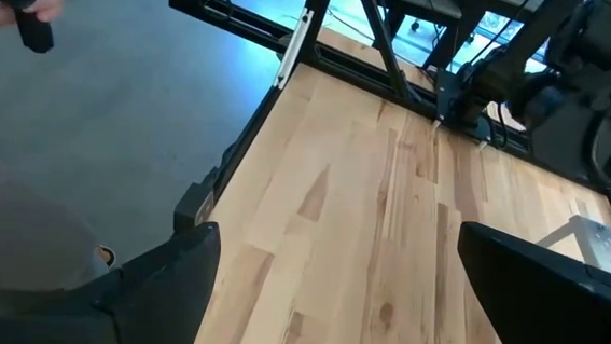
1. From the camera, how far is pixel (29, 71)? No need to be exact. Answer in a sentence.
The distance between the lens and pixel (29, 71) is 1.58 m.
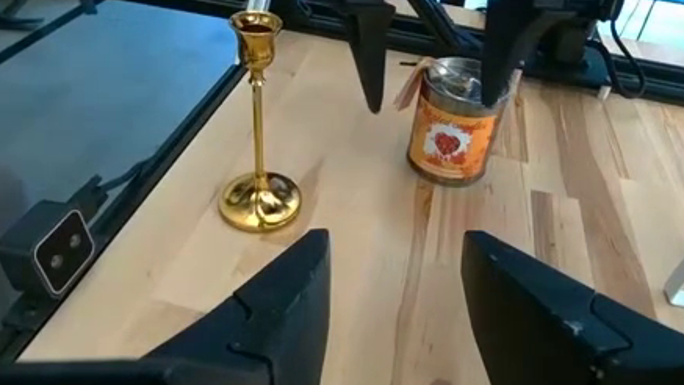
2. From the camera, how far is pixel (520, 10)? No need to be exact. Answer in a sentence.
The distance between the lens and pixel (520, 10) is 0.31 m.
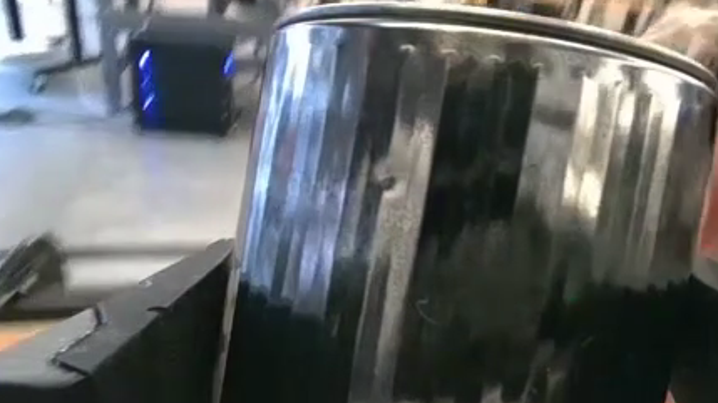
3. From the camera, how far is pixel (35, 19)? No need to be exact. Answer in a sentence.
The distance between the lens and pixel (35, 19) is 3.30 m.
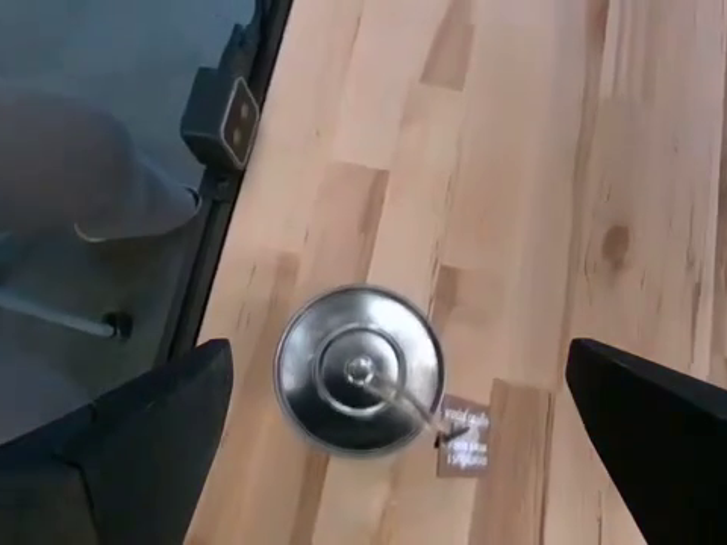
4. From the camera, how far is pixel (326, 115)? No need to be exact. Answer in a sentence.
The distance between the lens and pixel (326, 115) is 0.34 m.
